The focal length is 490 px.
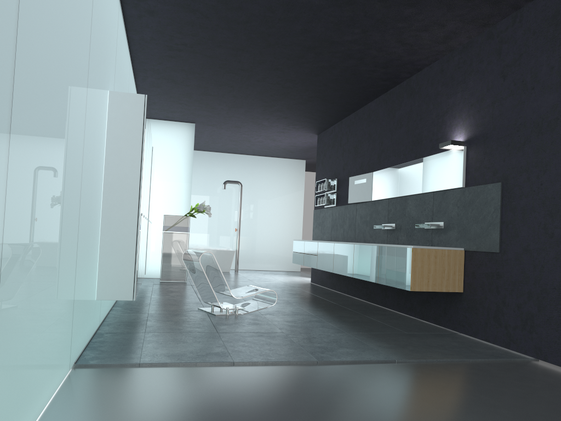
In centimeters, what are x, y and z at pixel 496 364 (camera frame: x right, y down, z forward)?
(209, 139, 469)

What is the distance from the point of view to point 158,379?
369 centimetres

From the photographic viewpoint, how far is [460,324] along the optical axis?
6.17 meters

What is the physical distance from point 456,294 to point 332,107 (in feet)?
16.3

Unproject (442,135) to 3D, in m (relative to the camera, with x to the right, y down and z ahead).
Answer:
(2.28, -1.20, 6.81)

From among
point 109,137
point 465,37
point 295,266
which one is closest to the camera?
point 109,137

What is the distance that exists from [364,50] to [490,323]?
3974 mm

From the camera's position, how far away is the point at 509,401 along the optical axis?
11.7ft

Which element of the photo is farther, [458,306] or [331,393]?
[458,306]

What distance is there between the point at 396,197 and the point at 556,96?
344 centimetres

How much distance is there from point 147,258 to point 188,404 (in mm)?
6172

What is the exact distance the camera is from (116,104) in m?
5.17

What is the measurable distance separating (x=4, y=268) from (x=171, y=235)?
8.87 metres

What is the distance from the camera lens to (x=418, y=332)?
6.11m

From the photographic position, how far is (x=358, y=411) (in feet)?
10.5

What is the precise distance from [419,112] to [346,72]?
132 cm

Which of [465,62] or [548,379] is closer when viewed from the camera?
[548,379]

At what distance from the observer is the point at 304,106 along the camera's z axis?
32.2ft

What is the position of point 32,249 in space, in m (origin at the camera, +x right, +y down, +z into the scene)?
(-1.26, 0.14, 2.46)

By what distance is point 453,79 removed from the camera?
6.64m

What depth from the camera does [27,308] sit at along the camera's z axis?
96.2 inches

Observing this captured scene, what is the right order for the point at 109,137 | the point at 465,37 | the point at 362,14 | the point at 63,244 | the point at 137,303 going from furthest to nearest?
1. the point at 137,303
2. the point at 465,37
3. the point at 362,14
4. the point at 109,137
5. the point at 63,244

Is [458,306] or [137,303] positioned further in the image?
[137,303]
